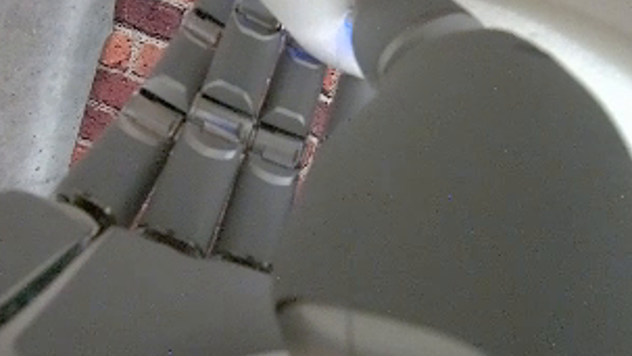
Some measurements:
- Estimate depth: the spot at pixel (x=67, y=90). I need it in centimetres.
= 80.2
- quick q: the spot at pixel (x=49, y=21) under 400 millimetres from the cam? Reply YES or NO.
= NO
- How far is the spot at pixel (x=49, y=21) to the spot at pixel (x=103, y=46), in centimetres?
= 9.2
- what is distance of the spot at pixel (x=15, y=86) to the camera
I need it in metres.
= 0.708
